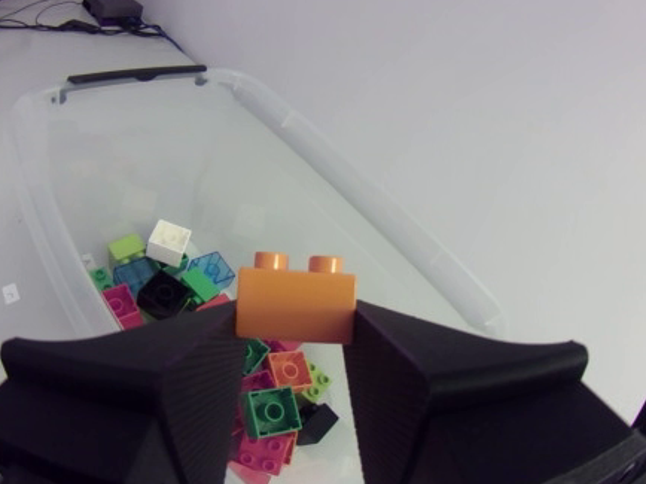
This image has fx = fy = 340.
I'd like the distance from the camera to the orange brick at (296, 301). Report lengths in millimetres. Around 83 millimeters.
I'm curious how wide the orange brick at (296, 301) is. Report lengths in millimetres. Something like 18 millimeters.
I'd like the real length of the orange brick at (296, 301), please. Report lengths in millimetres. Roughly 30 millimeters at its longest.
